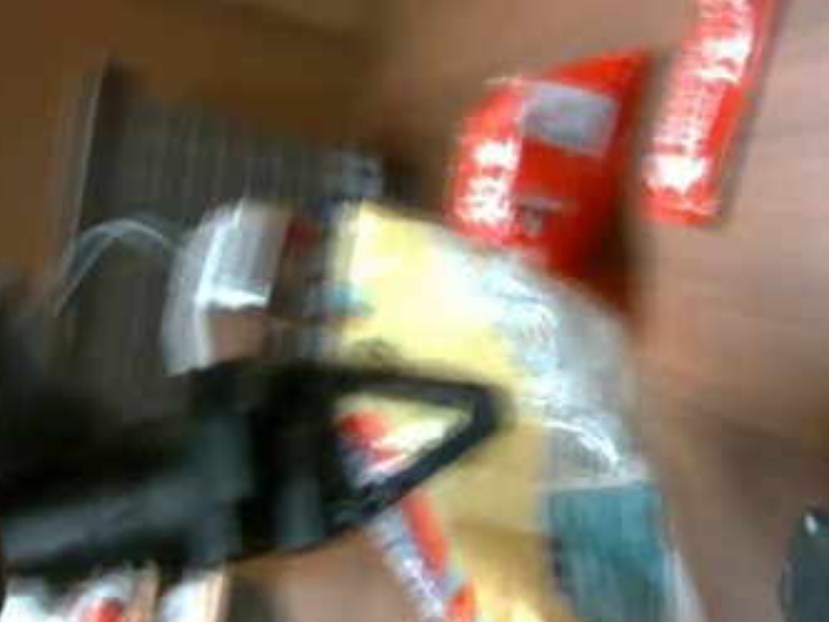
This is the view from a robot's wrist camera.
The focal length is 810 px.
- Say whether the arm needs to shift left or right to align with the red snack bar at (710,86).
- That's right.
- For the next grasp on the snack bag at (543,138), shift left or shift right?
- My answer: right.
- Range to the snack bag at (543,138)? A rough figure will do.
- 411 mm from the camera.
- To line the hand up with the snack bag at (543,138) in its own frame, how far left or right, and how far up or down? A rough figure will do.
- Go 73 mm to the right and 50 mm down.
